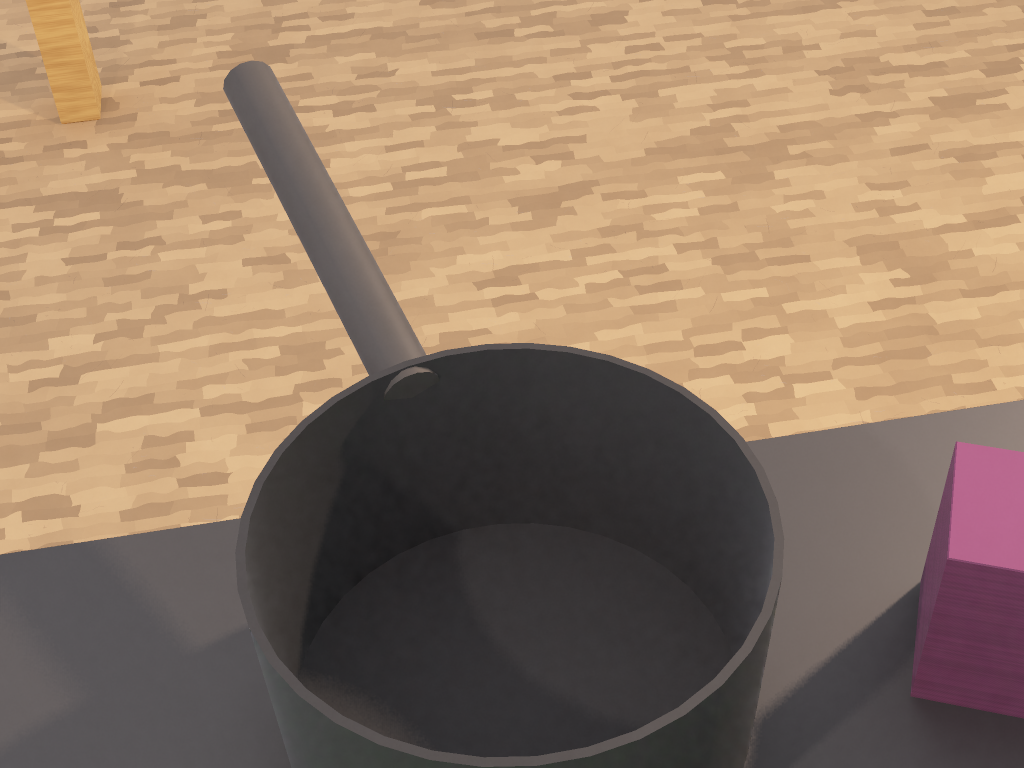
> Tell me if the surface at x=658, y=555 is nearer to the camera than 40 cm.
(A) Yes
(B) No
(B)
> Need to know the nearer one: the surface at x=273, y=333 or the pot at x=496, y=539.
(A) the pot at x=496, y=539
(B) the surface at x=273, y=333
(A)
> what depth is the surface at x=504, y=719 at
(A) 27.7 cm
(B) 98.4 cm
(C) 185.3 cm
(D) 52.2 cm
(D)
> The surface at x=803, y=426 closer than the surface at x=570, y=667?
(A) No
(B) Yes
(A)
